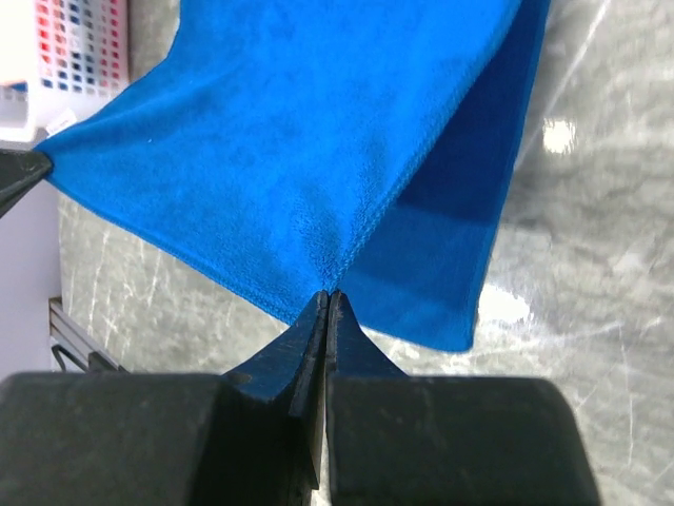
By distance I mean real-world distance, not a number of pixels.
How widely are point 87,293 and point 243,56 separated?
48.8cm

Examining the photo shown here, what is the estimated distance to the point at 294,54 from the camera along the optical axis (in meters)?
0.284

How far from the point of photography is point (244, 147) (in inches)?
10.49

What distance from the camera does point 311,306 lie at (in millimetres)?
126

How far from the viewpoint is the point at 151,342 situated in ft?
1.650

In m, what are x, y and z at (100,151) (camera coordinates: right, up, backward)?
(-0.174, 0.071, -0.293)

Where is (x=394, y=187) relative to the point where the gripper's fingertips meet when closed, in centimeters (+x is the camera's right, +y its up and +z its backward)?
(2.7, 4.7, -3.7)

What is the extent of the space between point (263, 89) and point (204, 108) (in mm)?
46

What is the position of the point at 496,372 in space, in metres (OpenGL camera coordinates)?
(0.086, -0.069, -0.234)

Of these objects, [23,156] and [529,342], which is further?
[23,156]

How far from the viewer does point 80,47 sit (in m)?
0.398

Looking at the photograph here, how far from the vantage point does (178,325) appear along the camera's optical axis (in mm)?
456

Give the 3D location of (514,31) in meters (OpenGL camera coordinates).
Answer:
(0.083, 0.108, -0.201)

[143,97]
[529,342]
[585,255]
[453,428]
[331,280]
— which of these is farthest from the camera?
[143,97]

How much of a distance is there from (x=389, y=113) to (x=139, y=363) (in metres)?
0.478

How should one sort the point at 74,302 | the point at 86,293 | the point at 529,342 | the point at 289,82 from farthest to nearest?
the point at 74,302, the point at 86,293, the point at 289,82, the point at 529,342

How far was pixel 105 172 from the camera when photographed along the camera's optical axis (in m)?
0.280

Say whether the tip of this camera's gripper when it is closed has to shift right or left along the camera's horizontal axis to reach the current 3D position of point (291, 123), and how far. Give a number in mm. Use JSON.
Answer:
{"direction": "left", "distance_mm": 29}

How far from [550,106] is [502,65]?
31mm

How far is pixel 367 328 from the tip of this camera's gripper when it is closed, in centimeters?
13.9

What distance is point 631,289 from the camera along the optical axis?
189mm

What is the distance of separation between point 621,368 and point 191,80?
341 mm

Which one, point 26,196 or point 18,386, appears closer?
point 18,386

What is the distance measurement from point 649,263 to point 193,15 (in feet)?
1.238

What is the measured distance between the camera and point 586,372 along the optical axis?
0.204 m

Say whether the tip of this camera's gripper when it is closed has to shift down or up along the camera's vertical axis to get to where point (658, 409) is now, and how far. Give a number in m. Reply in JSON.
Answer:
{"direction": "down", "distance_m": 0.054}

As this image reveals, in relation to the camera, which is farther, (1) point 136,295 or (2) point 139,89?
(1) point 136,295
